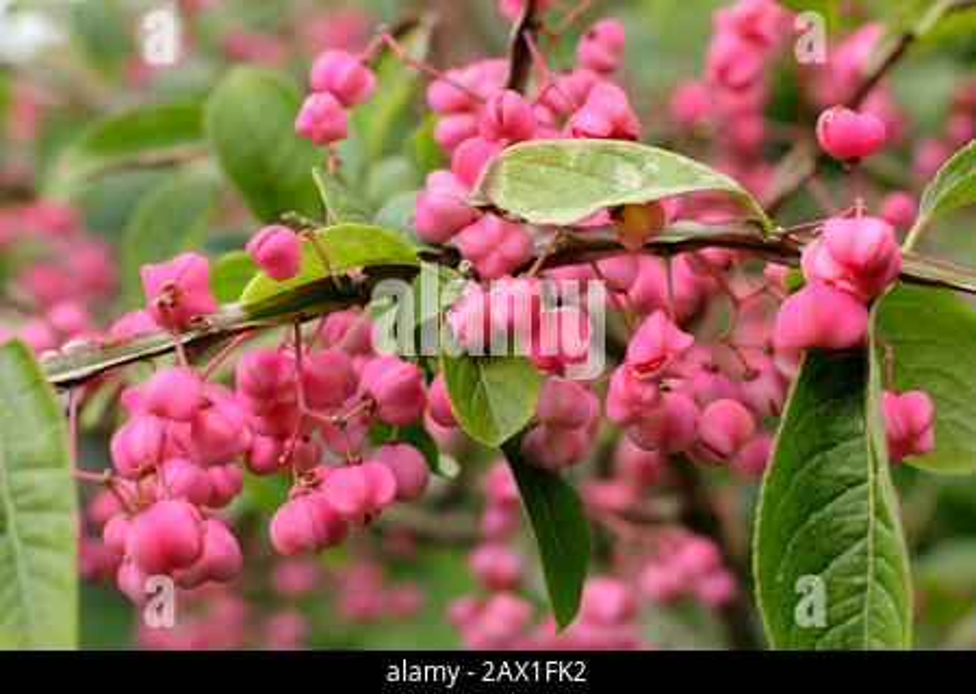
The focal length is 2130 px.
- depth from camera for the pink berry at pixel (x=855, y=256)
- 315 millimetres
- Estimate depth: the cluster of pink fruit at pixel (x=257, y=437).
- 353 millimetres
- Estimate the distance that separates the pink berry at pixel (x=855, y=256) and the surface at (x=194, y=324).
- 106 millimetres
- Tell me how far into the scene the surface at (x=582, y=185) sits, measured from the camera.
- 316 millimetres
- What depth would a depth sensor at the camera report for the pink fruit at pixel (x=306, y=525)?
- 345 millimetres
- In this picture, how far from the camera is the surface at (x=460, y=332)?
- 328 millimetres
